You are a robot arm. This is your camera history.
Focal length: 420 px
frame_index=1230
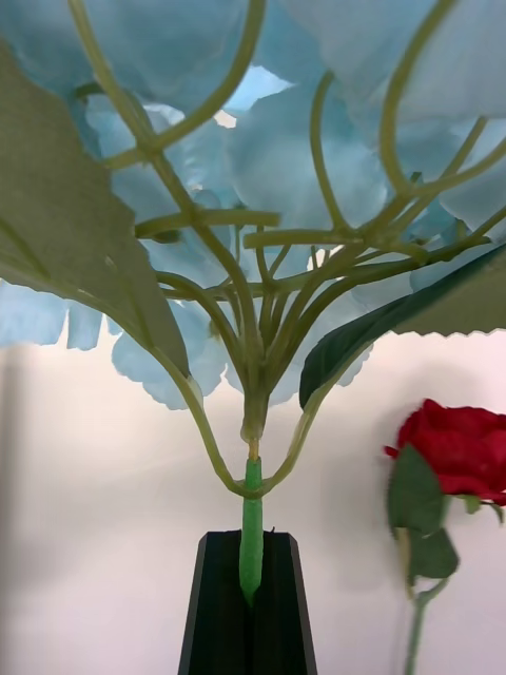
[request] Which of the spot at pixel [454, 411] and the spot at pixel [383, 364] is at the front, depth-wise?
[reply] the spot at pixel [454, 411]
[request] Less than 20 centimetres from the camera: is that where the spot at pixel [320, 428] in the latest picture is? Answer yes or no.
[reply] no
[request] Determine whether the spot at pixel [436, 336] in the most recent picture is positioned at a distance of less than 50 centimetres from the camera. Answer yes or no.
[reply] yes
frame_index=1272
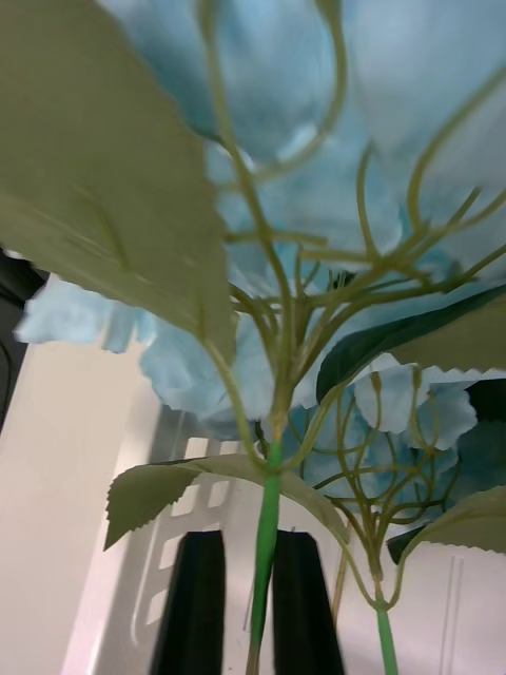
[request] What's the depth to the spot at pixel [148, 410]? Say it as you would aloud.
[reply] nineteen centimetres
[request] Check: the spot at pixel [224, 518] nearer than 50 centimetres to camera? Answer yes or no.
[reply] yes
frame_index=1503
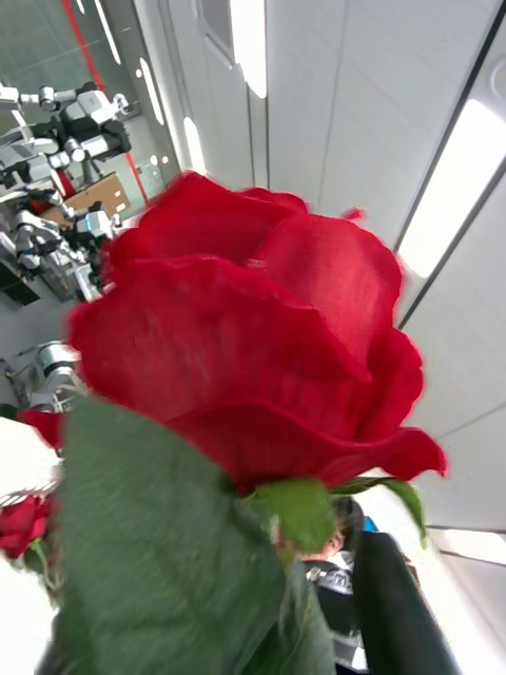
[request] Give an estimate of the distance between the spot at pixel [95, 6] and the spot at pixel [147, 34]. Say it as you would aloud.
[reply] sixty-six centimetres
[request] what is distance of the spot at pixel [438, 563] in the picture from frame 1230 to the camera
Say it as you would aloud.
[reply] twenty-nine centimetres
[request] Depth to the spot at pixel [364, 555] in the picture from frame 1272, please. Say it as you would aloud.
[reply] twenty-four centimetres
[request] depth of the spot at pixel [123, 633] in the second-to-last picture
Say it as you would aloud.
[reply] eighteen centimetres
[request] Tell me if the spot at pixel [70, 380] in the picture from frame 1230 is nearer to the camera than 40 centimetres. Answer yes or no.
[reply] yes
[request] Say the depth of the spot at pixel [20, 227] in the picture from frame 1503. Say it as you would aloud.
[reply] three hundred thirty-three centimetres
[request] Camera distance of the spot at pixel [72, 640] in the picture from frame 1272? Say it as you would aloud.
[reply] seventeen centimetres
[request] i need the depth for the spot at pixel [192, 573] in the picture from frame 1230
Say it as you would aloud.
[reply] twenty-nine centimetres
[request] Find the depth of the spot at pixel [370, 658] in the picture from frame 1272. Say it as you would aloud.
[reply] twenty-two centimetres
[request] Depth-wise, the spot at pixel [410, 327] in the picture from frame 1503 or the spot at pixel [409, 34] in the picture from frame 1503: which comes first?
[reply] the spot at pixel [409, 34] in the picture from frame 1503
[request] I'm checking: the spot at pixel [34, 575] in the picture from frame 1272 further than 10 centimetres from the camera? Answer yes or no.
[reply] yes
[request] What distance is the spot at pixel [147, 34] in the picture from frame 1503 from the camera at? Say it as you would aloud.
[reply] five hundred twenty-four centimetres
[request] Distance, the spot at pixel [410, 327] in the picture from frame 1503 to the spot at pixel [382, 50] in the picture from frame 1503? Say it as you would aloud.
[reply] one hundred ninety-nine centimetres
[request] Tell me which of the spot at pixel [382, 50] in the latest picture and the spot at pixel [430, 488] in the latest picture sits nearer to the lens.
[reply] the spot at pixel [382, 50] in the latest picture
